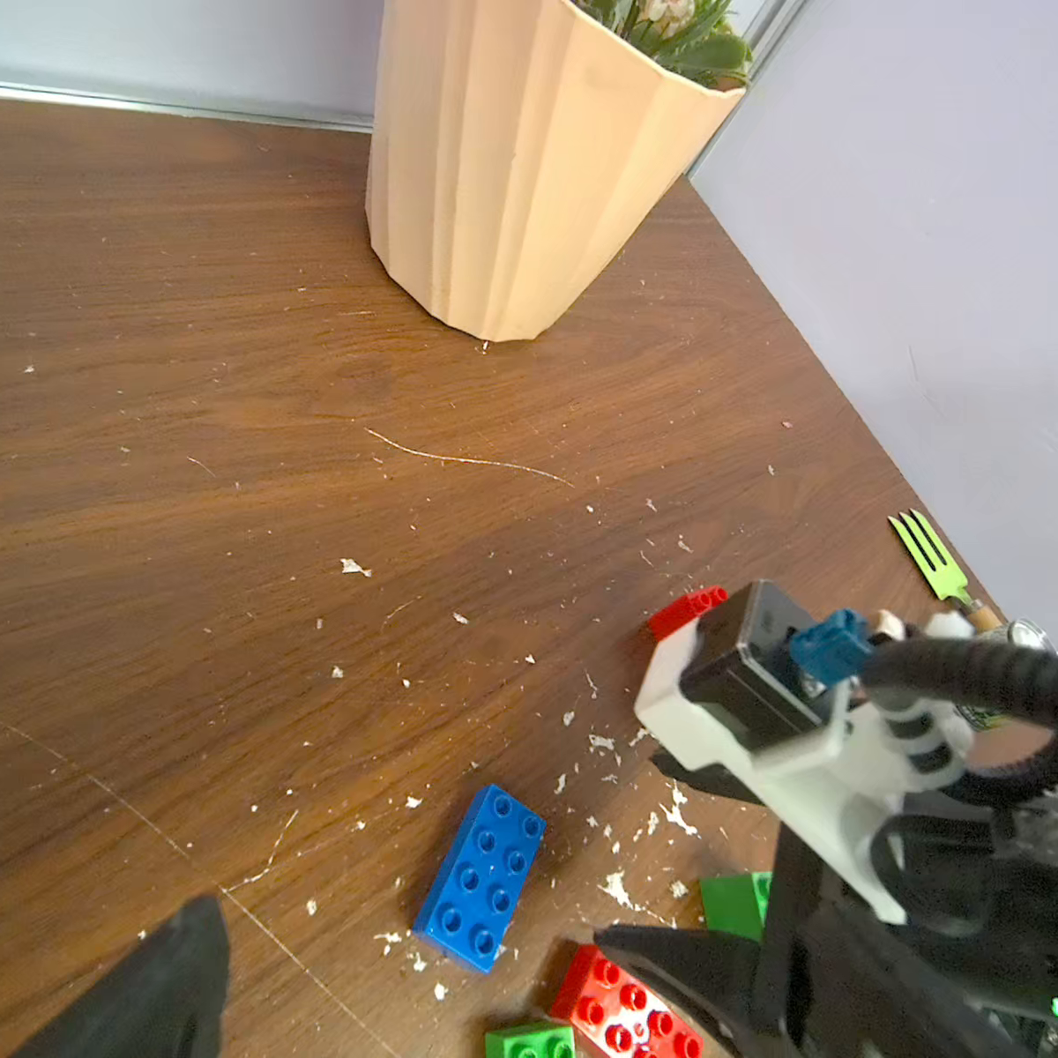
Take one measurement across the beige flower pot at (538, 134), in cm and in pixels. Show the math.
True size ≈ 16.1 cm
Edges: (376, 93), (635, 228)
Size in pixels = √((635 − 376)² + (228 − 93)²) = 292 px
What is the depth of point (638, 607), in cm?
38.7
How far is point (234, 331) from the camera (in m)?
0.33
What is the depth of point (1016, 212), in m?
0.55
